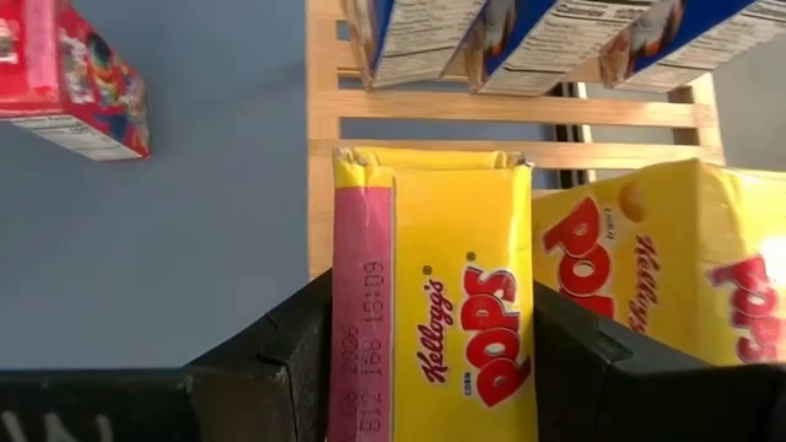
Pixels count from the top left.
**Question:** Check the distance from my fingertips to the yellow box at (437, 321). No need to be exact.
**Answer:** 30 millimetres

